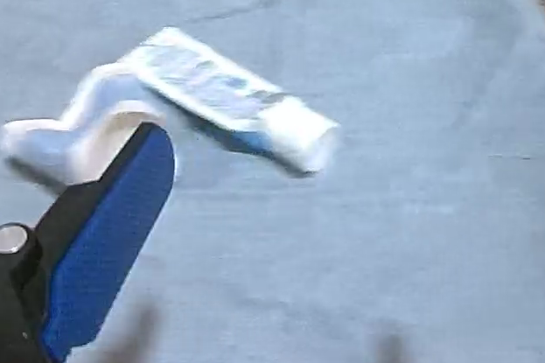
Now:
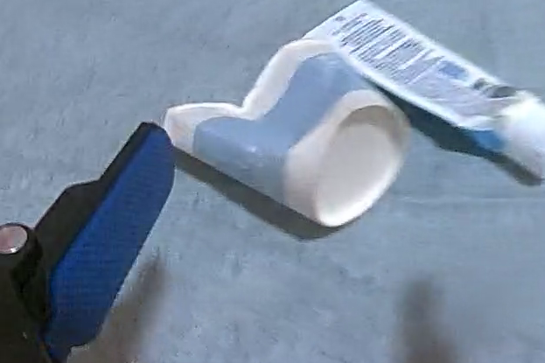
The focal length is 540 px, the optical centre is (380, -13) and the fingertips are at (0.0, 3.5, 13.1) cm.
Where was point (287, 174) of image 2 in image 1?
[72, 169]
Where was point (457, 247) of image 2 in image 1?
[231, 232]
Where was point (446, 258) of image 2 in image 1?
[221, 241]
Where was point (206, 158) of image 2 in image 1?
[29, 161]
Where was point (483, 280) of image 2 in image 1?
[251, 259]
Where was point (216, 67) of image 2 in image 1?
[52, 91]
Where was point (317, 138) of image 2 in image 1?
[89, 140]
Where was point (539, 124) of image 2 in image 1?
[295, 124]
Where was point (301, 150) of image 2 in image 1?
[79, 150]
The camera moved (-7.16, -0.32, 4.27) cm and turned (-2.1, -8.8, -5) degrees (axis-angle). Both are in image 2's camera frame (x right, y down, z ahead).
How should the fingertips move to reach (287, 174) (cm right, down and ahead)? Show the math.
Same point in image 1: (72, 169)
Lens distortion: too large to triangulate
Depth: about 16.7 cm
Right of the camera: about -3.1 cm
Down from the camera: about 6.1 cm
From the fingertips = (right, down, depth) - fingertips = (-3.1, 6.1, 16.7) - (0.0, 3.5, 13.1) = (-3.1, 2.6, 3.6) cm
Would closing now pinch that exact spot? no
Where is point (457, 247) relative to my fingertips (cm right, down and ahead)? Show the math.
Same point in image 1: (231, 232)
Lens distortion: too large to triangulate
Depth: about 18.7 cm
Right of the camera: about 2.9 cm
Down from the camera: about 9.9 cm
From the fingertips = (right, down, depth) - fingertips = (2.9, 9.9, 18.7) - (0.0, 3.5, 13.1) = (2.9, 6.4, 5.6) cm
Would closing now pinch that exact spot? no
